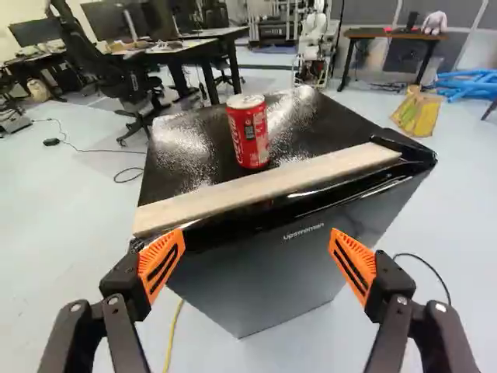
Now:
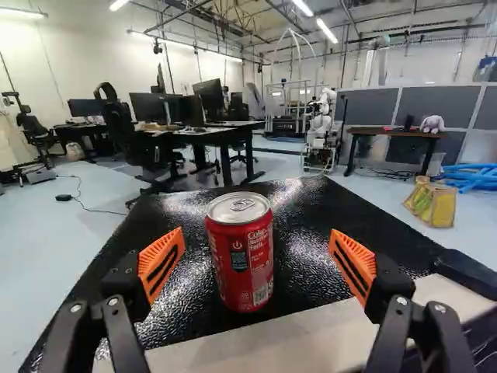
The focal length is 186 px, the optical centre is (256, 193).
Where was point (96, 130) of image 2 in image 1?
[53, 61]
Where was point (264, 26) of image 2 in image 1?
out of view
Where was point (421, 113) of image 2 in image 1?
[425, 9]
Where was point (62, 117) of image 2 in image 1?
[9, 50]
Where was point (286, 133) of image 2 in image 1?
[274, 41]
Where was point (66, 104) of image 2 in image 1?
[8, 32]
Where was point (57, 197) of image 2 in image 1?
[44, 142]
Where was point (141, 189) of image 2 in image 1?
[127, 125]
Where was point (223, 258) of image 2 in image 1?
[237, 132]
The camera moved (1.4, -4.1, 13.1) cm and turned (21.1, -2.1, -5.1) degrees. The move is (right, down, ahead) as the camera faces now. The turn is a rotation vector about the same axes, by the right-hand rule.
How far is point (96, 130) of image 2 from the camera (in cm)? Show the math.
Match in image 1: (53, 61)
Lens distortion: too large to triangulate
Depth ≈ 381.2 cm
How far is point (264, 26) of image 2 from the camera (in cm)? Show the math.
Match in image 1: out of view, so can't triangulate
Depth ≈ 613.0 cm
